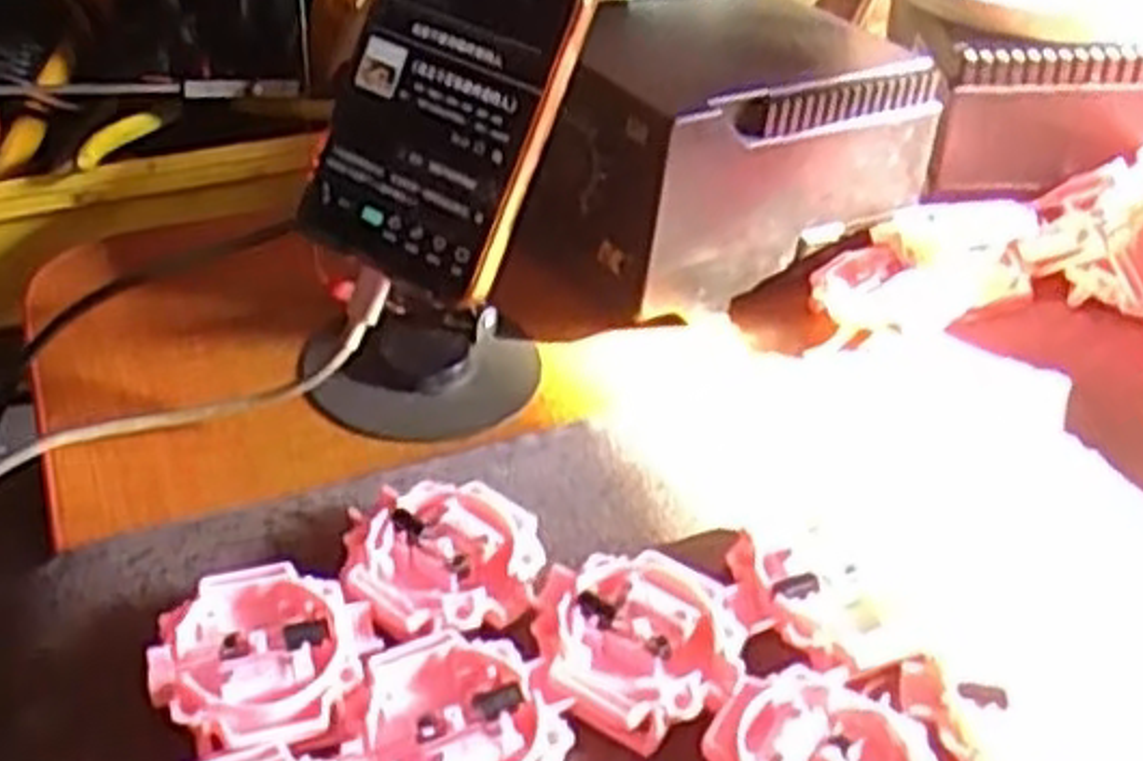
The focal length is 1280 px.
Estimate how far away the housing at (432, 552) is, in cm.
35.3
